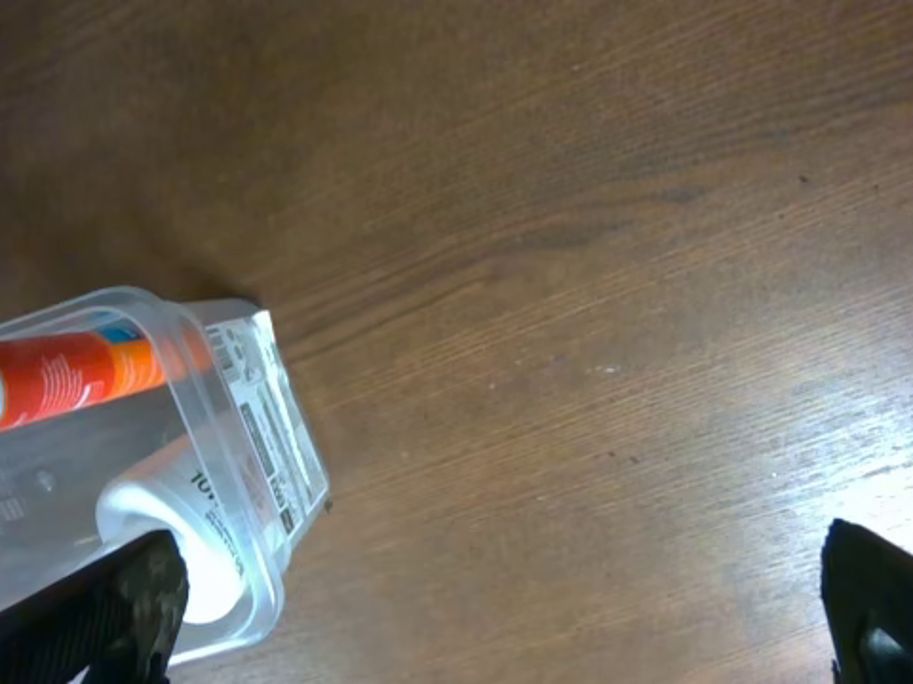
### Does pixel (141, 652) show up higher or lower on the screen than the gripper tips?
Pixel (141, 652) is lower in the photo.

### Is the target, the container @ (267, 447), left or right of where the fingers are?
Left.

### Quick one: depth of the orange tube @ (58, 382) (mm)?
It's 202 millimetres away.

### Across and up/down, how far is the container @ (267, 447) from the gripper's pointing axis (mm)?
The alignment correction needed for the container @ (267, 447) in the tool frame is 88 millimetres left and 74 millimetres down.

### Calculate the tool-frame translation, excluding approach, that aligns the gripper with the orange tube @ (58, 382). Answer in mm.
Move the gripper 140 millimetres left and 26 millimetres down.

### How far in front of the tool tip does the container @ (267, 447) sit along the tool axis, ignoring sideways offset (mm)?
Around 139 millimetres to go.

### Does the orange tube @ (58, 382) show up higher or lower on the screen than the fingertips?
The orange tube @ (58, 382) is higher in the picture.

